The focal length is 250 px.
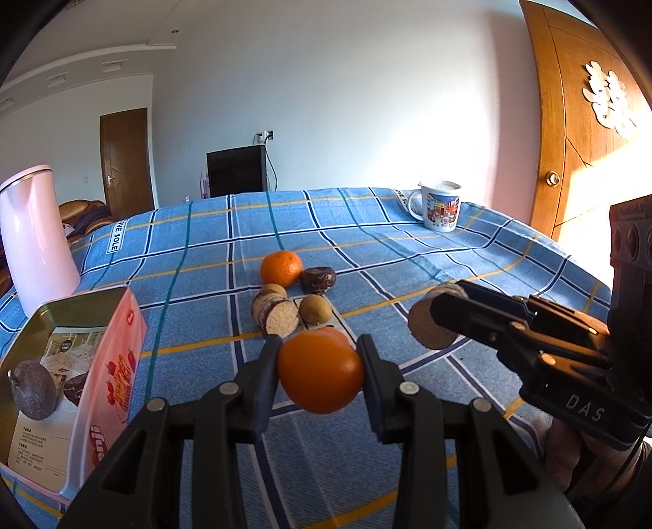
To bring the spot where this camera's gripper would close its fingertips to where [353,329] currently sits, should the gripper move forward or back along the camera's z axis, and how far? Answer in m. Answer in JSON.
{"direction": "forward", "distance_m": 0.079}

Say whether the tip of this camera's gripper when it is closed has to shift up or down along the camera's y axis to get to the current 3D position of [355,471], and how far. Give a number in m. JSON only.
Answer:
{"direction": "down", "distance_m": 0.068}

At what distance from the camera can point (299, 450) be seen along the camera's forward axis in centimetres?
11.4

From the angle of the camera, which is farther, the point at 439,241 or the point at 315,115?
the point at 315,115

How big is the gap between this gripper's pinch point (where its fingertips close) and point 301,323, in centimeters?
8.8

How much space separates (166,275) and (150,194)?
4378mm

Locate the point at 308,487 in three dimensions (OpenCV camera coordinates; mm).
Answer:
(-5, 107, 94)

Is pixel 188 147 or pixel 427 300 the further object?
pixel 188 147

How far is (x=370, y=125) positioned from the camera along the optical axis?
1.14 metres

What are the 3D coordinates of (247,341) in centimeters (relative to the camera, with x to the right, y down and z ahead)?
(-5.8, 5.2, 19.3)

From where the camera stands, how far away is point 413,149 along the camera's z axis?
107.1cm

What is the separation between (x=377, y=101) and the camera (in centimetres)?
105.0

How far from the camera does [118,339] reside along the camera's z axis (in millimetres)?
138

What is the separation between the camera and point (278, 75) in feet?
4.26

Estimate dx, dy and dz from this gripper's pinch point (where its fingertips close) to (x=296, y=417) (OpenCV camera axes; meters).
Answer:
(-0.013, 0.050, 0.004)

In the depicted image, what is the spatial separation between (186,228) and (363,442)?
415 mm

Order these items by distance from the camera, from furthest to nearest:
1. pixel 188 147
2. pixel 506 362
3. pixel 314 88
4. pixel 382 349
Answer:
pixel 188 147
pixel 314 88
pixel 382 349
pixel 506 362

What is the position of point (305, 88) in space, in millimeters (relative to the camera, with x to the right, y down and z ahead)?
(-84, -1203, 1243)

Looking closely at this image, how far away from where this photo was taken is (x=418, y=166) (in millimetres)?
1095

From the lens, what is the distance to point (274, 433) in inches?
4.86

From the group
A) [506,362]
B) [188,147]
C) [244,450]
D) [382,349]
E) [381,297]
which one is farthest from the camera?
[188,147]

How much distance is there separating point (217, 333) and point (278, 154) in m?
1.69

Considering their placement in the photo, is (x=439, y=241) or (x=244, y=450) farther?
(x=439, y=241)

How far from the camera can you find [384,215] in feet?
1.62

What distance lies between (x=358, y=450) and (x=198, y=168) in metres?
2.91

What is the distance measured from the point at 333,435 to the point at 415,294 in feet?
0.58

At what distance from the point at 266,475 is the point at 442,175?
1284 millimetres
